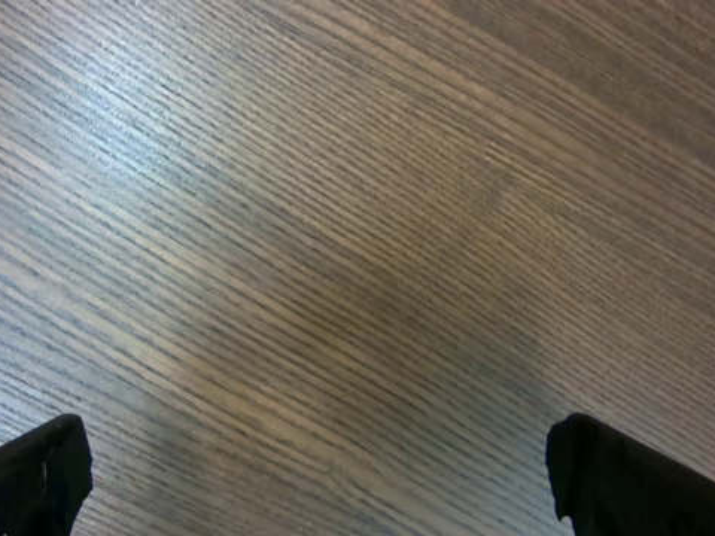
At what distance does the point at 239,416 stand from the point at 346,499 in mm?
39

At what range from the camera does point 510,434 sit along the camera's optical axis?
14.3 centimetres

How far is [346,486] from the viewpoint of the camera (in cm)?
13.6

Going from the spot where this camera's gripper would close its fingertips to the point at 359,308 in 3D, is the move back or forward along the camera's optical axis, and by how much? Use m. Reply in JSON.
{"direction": "forward", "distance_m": 0.040}

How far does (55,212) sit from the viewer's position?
0.400 ft

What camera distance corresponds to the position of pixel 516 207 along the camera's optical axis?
14.2 centimetres

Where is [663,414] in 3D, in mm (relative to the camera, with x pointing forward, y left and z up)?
(151, -93, -45)

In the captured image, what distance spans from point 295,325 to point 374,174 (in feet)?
0.154

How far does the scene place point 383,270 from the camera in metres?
0.136

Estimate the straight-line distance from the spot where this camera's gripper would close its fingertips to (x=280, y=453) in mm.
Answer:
44

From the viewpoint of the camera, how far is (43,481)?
0.077 m

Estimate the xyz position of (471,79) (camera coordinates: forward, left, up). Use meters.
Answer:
(0.140, -0.032, 0.054)

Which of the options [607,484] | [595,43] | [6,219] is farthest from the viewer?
[595,43]

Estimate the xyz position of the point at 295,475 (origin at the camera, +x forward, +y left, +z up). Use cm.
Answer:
(13.3, 1.7, -5.8)

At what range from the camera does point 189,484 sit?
12.9 cm

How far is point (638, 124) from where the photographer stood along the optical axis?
0.487 feet

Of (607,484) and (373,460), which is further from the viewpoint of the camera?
(373,460)

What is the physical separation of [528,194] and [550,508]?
3.66 inches

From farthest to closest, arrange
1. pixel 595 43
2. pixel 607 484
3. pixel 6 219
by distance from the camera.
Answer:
pixel 595 43 → pixel 6 219 → pixel 607 484

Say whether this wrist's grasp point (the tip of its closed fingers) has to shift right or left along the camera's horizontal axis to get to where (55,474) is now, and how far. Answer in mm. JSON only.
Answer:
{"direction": "left", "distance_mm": 46}

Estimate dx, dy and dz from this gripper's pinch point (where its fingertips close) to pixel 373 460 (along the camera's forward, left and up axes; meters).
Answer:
(0.042, -0.011, -0.020)

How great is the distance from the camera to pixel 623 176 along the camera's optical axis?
0.148 metres

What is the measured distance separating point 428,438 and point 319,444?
0.031 metres

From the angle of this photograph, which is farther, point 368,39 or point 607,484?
point 368,39

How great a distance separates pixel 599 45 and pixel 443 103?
0.169 ft

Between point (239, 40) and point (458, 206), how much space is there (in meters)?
0.076

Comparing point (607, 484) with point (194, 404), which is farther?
point (194, 404)
